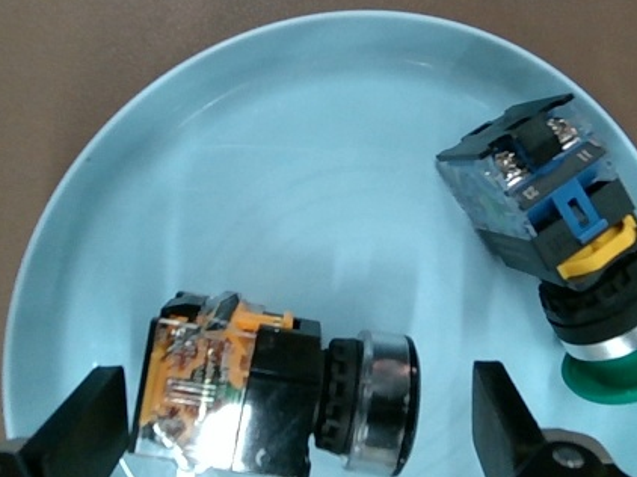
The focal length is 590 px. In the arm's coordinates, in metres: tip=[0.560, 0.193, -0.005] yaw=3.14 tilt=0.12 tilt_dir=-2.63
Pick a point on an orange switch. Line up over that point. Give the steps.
Orange switch: at (283, 402)
Where the gripper would land: (303, 375)
Offset right in the picture ≈ -0.005 m
Offset up in the picture ≈ 0.006 m (measured parallel to the ground, though from here the point appears below the landing spot)
Picture right, in the arm's axes = (cos(yaw), sin(yaw)) = (cos(3.14), sin(3.14)) = (-1.000, 0.002)
Picture up, in the arm's axes = (-sin(yaw), cos(yaw)) = (-0.002, -1.000)
Move = offset right × picture right + offset up × picture up = -0.005 × (-1.000, 0.002) + 0.006 × (-0.002, -1.000) = (0.005, -0.006) m
Target = tip + move = (0.560, 0.193) + (0.005, -0.006) = (0.565, 0.187) m
Length of the move = √(0.005² + (-0.006)²) = 0.008 m
Lined up to begin with (within 0.02 m)? 0.008 < 0.02, so yes
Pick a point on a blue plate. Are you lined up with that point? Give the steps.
Blue plate: at (305, 88)
Where the gripper would land: (303, 375)
Offset right in the picture ≈ 0.003 m
Offset up in the picture ≈ 0.081 m
Picture right, in the arm's axes = (cos(yaw), sin(yaw)) = (cos(3.14), sin(3.14)) = (-1.000, 0.002)
Picture up, in the arm's axes = (-sin(yaw), cos(yaw)) = (-0.002, -1.000)
Move = offset right × picture right + offset up × picture up = 0.003 × (-1.000, 0.002) + 0.081 × (-0.002, -1.000) = (-0.003, -0.081) m
Target = tip + move = (0.560, 0.193) + (-0.003, -0.081) = (0.557, 0.112) m
Length of the move = √((-0.003)² + (-0.081)²) = 0.081 m
Lined up (within 0.02 m)? 0.081 ≥ 0.02, so no
